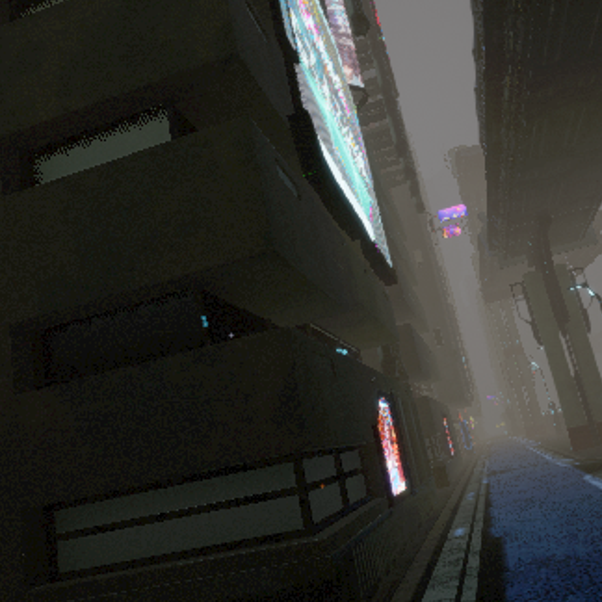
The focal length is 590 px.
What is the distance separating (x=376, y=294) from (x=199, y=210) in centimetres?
884

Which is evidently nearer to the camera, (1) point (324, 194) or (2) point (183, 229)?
(2) point (183, 229)

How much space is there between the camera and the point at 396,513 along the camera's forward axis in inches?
425

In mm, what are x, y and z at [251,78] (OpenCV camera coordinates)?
(-721, -3348, 9027)

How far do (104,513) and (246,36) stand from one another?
722 centimetres

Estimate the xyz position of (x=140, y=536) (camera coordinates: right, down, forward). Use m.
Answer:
(-2.09, 3.08, 7.93)

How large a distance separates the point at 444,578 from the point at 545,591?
1.89 m

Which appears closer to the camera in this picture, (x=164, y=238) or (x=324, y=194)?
(x=164, y=238)

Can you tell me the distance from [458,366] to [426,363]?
17624 mm

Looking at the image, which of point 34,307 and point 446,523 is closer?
point 34,307

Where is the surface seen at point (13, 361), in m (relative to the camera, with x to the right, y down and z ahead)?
(-3.98, 0.84, 8.54)

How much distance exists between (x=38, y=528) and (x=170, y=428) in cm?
244

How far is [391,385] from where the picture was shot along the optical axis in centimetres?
1453

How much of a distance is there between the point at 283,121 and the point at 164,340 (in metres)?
4.39

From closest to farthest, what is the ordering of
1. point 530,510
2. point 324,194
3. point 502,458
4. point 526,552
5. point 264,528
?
point 264,528 → point 526,552 → point 324,194 → point 530,510 → point 502,458

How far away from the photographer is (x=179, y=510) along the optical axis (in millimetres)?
7732

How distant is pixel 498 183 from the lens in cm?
2534

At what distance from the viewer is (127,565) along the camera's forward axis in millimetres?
7795

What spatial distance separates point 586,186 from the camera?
25.4 m

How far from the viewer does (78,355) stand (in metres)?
8.78

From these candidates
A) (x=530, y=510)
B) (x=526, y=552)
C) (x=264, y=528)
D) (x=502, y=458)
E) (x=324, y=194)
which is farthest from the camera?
(x=502, y=458)

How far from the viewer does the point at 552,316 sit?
29.3m

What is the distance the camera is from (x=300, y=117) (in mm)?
10588
